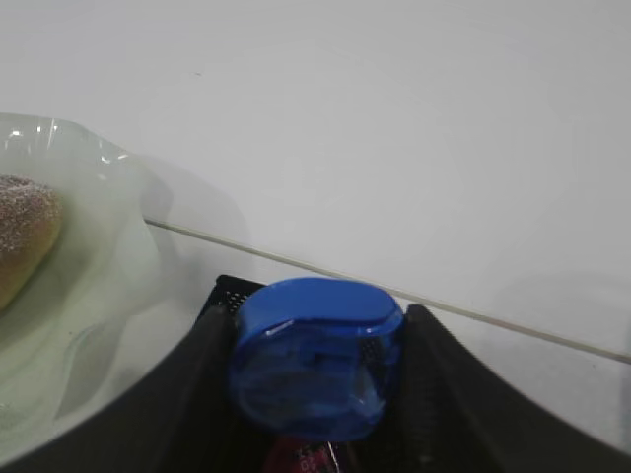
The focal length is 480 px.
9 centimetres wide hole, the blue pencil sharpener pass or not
yes
